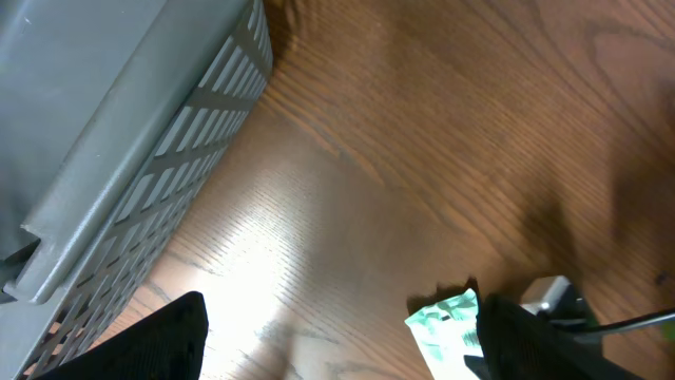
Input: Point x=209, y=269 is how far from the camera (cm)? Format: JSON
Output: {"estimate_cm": 38.8}
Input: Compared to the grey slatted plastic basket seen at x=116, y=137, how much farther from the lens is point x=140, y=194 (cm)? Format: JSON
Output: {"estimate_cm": 5.3}
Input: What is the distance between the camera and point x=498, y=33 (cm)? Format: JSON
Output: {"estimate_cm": 35.5}
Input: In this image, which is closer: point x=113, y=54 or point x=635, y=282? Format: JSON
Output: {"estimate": "point x=113, y=54"}
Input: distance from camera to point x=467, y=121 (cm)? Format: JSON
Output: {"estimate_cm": 36.8}
